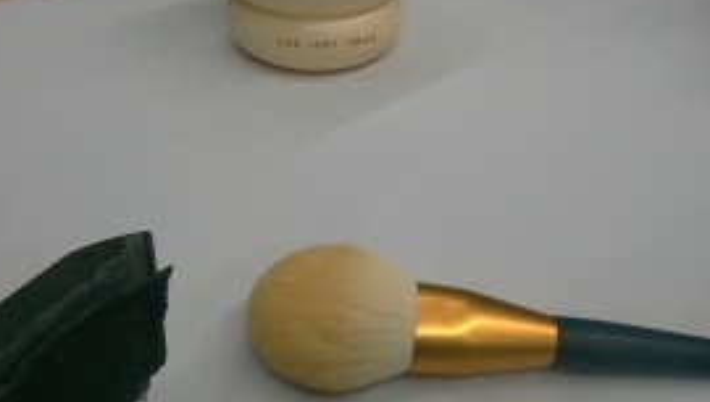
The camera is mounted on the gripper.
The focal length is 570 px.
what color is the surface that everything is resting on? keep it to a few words a plain whitish grey
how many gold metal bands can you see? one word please one
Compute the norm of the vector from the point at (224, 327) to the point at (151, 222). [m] 0.063 m
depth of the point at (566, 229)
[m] 0.243 m
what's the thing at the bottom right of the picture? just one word brush
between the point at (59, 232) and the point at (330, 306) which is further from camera the point at (59, 232)
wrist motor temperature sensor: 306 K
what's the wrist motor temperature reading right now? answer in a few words 306 K
